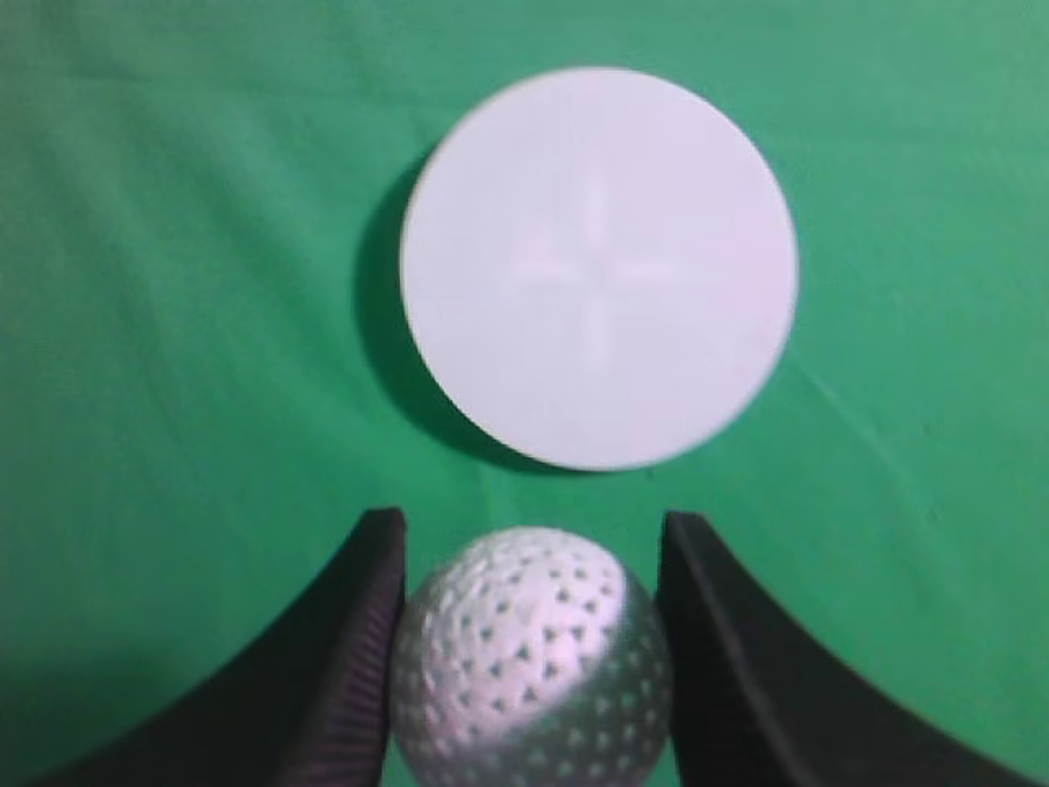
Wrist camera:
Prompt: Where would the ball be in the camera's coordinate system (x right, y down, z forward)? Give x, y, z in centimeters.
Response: 0.0, 3.4, 9.4

